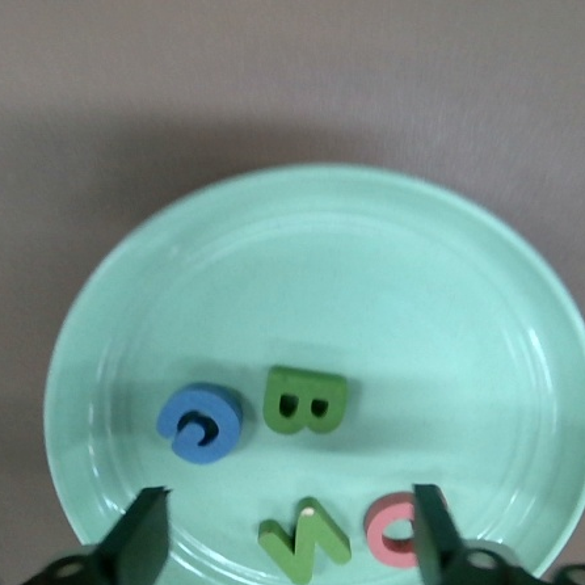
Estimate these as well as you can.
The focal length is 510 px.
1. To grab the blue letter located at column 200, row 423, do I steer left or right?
For the blue letter located at column 200, row 423, it's left.
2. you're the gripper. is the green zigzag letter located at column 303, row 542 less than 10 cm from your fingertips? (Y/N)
Y.
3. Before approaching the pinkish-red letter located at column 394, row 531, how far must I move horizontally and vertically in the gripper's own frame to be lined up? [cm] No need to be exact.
It's 4 cm right and 4 cm down.
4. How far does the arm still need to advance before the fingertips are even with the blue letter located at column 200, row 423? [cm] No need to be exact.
3 cm from the fingertips.
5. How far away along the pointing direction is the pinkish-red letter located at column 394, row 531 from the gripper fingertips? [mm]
Something like 44 mm.
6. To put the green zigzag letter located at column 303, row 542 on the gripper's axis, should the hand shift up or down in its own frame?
The gripper should go down.
